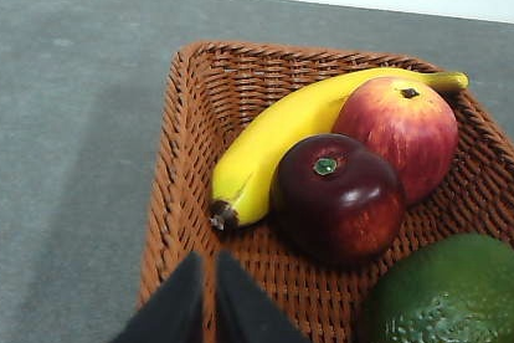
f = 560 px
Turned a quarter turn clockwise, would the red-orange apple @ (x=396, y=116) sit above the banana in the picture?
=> no
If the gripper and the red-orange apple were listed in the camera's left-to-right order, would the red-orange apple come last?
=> yes
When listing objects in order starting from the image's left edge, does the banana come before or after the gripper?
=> after
